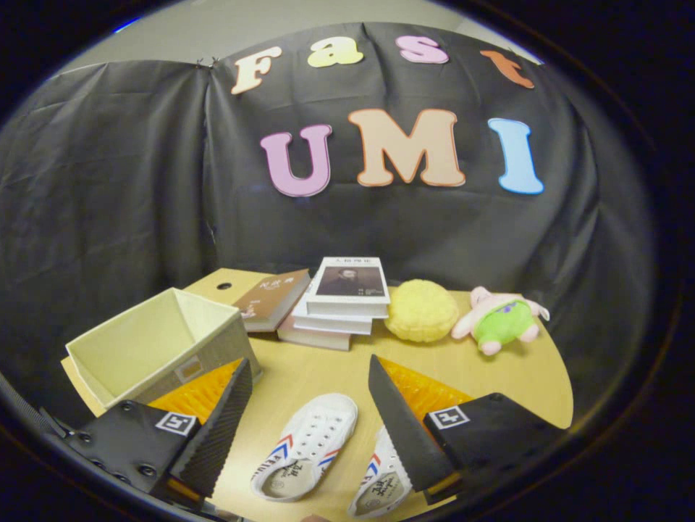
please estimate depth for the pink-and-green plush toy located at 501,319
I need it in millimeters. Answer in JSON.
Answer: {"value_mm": 391}
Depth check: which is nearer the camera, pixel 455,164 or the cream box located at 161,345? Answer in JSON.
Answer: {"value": "cream box located at 161,345"}
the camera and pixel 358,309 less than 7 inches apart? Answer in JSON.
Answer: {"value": false}
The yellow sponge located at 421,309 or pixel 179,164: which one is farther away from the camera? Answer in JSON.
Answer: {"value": "pixel 179,164"}
